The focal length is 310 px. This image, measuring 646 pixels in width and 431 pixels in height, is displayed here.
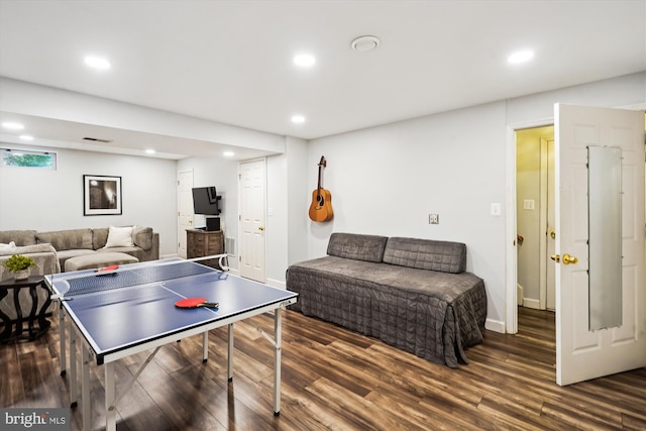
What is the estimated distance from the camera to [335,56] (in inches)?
87.0

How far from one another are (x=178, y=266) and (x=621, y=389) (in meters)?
3.59

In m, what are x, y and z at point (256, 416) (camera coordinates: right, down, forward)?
(-0.42, 1.27, 1.96)

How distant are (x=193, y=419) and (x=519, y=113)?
3.72 meters

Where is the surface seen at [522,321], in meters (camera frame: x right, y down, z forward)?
(2.24, 1.19, 3.48)

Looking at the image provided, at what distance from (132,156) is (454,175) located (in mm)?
6721

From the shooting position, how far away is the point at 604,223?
2361mm

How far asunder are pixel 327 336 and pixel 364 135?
8.70 ft

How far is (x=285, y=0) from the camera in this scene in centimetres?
161

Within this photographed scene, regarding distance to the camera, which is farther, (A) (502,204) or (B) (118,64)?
(A) (502,204)

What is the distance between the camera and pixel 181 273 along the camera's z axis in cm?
259

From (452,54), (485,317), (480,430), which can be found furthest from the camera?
(485,317)

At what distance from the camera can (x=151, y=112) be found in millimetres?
3346

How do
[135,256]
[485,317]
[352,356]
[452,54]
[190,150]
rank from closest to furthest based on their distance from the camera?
[452,54] < [352,356] < [485,317] < [190,150] < [135,256]

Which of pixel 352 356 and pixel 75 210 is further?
pixel 75 210

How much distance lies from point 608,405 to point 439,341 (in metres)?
1.07

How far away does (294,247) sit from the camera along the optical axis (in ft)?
15.7

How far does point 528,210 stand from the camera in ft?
12.8

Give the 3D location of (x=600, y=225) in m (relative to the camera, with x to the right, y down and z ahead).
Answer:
(2.10, 0.08, 2.35)

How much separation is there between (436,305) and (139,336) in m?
2.19

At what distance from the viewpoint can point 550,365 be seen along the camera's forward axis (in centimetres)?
253

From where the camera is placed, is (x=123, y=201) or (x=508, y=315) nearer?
(x=508, y=315)

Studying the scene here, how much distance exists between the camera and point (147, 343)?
1323 mm
